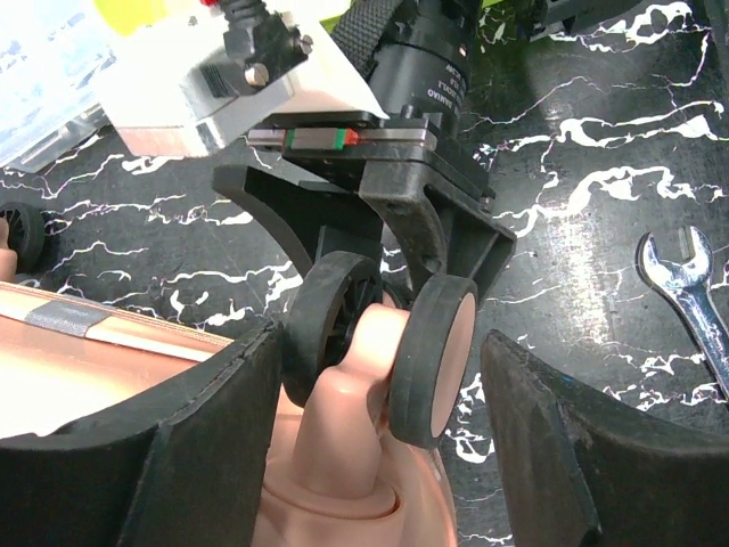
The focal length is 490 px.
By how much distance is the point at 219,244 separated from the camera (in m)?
0.36

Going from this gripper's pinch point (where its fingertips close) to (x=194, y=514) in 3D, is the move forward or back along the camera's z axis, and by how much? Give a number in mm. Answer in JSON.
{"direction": "back", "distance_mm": 66}

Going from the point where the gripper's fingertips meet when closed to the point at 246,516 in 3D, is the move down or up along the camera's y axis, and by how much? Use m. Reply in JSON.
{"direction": "down", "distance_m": 0.036}

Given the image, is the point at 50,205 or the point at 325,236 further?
the point at 50,205

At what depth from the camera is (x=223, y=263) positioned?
1.188 feet

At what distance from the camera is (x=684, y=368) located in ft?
0.98

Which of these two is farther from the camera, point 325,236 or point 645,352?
point 645,352

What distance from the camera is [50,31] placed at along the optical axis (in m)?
0.36

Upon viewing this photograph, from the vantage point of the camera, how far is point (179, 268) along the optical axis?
0.37 m

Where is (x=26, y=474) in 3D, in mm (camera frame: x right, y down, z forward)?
(-32, 19, 47)

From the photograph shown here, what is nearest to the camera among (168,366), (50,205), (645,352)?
(168,366)

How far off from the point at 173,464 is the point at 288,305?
0.902 feet

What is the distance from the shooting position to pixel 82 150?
15.42 inches

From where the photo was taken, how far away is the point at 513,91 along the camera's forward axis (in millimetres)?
333

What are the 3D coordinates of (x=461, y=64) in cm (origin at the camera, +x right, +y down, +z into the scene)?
(4.0, -8.5, 20.0)

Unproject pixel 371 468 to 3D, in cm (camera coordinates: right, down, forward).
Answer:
(0.2, 5.6, 14.1)

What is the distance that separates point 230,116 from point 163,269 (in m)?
0.27

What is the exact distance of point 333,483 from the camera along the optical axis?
139mm

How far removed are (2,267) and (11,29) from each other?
173 mm

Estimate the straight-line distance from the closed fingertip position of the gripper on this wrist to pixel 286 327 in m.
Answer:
0.03

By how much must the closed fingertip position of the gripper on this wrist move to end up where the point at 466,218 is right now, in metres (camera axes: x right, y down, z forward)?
(0.034, -0.040, 0.037)

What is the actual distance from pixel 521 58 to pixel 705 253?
176 mm

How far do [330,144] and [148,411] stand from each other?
11.0 cm

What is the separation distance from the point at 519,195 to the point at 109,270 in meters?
0.30

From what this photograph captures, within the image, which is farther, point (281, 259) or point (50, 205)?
point (50, 205)

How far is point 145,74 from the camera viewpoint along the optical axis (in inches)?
4.75

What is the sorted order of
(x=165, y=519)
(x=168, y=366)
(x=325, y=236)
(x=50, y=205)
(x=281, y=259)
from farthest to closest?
(x=50, y=205), (x=281, y=259), (x=325, y=236), (x=168, y=366), (x=165, y=519)
